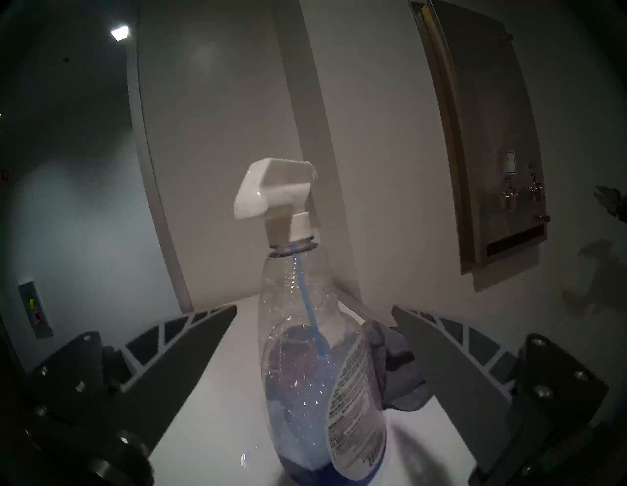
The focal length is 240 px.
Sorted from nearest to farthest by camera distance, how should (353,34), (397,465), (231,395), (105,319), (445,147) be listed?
1. (397,465)
2. (231,395)
3. (353,34)
4. (445,147)
5. (105,319)

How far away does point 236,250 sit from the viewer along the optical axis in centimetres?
70.9

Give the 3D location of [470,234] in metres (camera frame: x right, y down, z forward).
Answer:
(0.382, -0.025, 0.547)

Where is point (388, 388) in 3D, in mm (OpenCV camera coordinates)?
(84, 161, 249)

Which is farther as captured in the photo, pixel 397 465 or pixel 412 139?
pixel 412 139

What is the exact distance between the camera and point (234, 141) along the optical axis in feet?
2.175

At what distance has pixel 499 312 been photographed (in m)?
0.645

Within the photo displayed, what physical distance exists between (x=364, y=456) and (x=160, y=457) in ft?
0.791

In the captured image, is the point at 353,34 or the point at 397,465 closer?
the point at 397,465

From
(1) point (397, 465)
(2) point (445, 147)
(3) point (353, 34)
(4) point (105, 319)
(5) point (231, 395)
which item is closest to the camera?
(1) point (397, 465)

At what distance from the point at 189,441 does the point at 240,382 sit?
0.116m

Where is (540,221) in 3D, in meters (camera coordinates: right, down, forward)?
(0.644, -0.064, 0.572)

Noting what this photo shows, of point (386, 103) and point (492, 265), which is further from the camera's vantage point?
point (492, 265)

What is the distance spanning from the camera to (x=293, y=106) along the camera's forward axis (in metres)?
0.661

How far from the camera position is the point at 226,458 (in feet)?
0.716

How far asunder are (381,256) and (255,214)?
1.442ft

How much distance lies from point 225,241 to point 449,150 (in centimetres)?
64.1

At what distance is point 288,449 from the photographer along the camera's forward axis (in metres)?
0.143

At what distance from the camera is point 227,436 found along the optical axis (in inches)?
9.86

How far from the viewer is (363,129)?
47.7cm

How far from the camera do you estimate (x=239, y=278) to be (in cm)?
72.3

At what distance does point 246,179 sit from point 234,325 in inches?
19.01

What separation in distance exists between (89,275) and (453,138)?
1.212 meters
